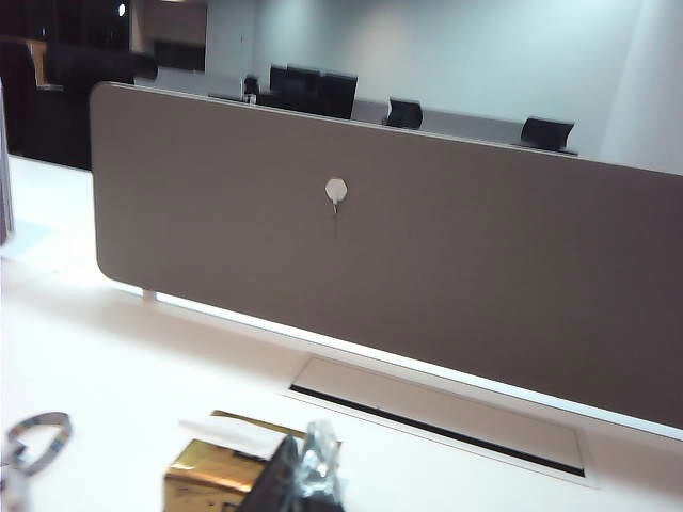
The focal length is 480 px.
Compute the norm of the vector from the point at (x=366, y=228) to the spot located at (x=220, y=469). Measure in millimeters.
367 mm
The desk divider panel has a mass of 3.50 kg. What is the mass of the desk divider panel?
The desk divider panel has a mass of 3.50 kg.
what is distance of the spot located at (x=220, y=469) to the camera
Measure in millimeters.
416 mm
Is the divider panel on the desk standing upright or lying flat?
The divider panel is standing upright.
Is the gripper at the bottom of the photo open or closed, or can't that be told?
It can't be told for sure, because the dark shape at the bottom edge is blurry and partly cut off.
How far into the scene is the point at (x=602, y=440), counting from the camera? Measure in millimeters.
639 mm
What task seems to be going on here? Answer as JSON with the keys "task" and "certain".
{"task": "reaching toward or handling a shiny gold object on a white desk", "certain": false}
